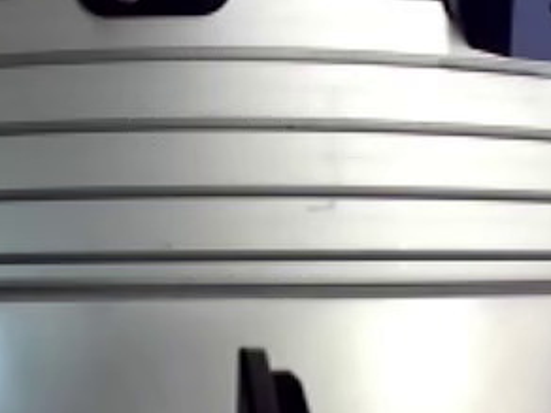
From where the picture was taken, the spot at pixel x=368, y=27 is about 50.1 centimeters away.
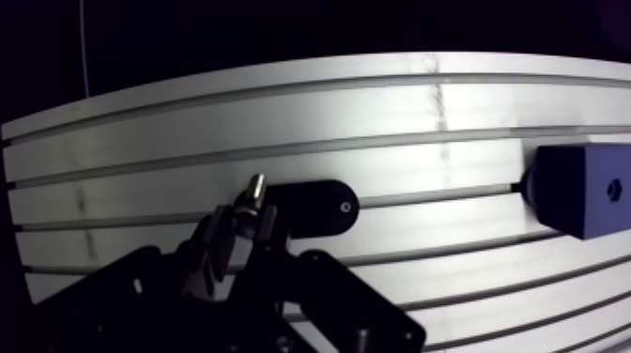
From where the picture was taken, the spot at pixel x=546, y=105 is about 28.0 centimeters away.
